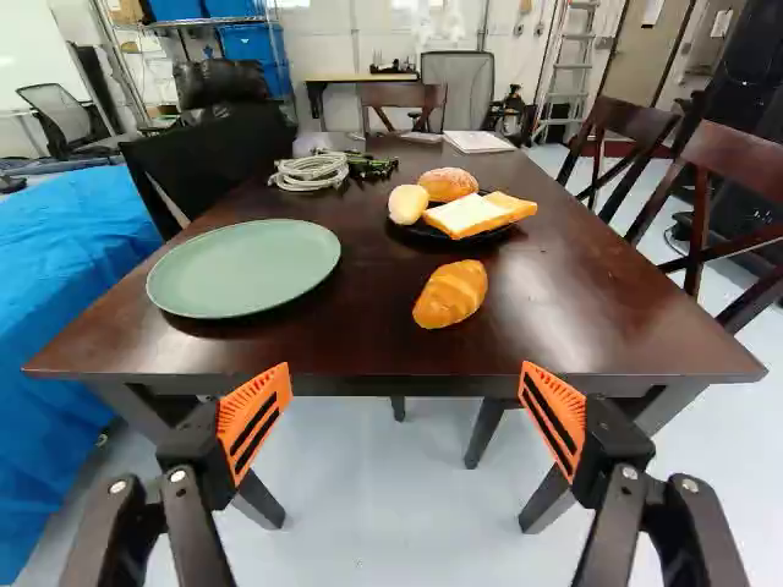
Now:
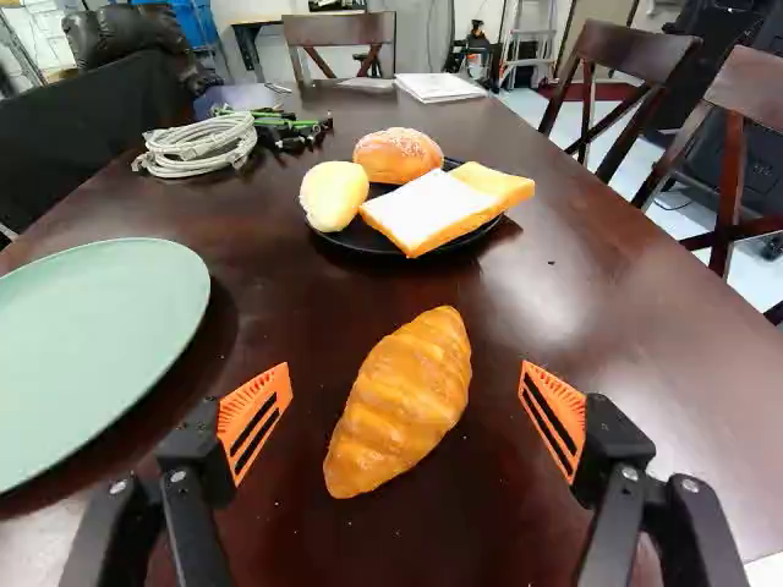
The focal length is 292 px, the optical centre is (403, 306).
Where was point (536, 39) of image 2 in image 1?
[568, 102]
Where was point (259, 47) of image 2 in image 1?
[325, 100]
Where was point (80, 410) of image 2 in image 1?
[281, 290]
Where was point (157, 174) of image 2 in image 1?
[284, 188]
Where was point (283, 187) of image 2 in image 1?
[365, 202]
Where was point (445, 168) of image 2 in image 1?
[479, 193]
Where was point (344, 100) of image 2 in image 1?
[401, 148]
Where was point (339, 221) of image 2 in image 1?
[412, 219]
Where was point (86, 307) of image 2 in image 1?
[266, 251]
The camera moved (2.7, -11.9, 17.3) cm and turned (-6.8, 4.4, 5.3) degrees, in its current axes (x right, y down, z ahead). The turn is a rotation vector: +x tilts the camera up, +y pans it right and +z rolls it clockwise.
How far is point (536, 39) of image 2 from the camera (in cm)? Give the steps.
Match in image 1: (568, 102)
Lens distortion: small
With the camera's turn undone = (568, 102) rotated by (6.8, -4.4, -5.3) degrees = (532, 40)
Shift in x = 532 − 536 = -4 px, too small to triangulate
Estimated depth ≈ 359.3 cm
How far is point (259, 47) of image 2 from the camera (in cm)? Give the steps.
Match in image 1: (325, 100)
Lens distortion: small
With the camera's turn undone = (325, 100) rotated by (6.8, -4.4, -5.3) degrees = (268, 47)
Shift in x = 268 − 259 = 9 px, too small to triangulate
Estimated depth ≈ 306.1 cm
